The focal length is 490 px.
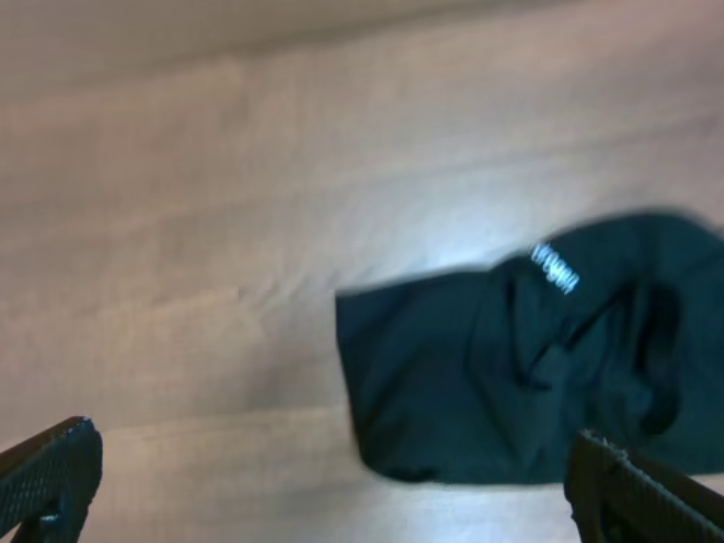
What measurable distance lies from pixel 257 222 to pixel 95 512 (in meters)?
0.315

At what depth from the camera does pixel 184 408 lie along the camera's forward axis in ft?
1.507

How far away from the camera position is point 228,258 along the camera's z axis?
483 millimetres

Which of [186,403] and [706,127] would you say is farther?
[706,127]

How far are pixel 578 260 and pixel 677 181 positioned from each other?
13.7cm

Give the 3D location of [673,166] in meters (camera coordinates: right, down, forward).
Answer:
(0.301, -0.101, 0.486)

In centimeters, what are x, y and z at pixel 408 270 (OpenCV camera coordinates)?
(4.4, -0.1, 47.6)

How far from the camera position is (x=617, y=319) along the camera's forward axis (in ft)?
1.418

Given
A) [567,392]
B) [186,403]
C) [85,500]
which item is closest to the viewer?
[85,500]

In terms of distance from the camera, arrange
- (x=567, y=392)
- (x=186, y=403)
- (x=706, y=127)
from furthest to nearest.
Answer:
(x=706, y=127), (x=186, y=403), (x=567, y=392)

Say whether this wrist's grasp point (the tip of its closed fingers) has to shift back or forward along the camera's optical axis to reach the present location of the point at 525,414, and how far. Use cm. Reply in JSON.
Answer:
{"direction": "forward", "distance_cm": 32.5}

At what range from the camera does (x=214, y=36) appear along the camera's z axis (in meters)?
0.494

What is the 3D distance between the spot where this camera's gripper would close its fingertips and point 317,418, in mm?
376

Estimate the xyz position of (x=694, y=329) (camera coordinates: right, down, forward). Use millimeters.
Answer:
(279, 49, 422)

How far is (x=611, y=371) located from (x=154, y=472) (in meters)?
0.420

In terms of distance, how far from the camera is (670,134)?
492 mm

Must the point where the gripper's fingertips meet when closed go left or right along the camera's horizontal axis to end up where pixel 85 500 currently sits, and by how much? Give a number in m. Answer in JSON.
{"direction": "left", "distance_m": 0.046}

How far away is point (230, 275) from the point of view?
480 mm

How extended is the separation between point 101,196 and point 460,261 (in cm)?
37.4

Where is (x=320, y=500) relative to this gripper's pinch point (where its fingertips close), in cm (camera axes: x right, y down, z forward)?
(-3.2, 17.4, 34.7)

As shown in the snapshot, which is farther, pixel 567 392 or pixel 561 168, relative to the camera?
pixel 561 168

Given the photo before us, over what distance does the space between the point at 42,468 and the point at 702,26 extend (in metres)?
0.651

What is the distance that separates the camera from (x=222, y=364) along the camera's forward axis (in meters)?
0.465

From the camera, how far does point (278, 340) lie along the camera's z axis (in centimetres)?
46.8

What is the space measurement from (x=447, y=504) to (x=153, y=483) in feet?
0.894

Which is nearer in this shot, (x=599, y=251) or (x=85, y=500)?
(x=85, y=500)

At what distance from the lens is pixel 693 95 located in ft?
1.634
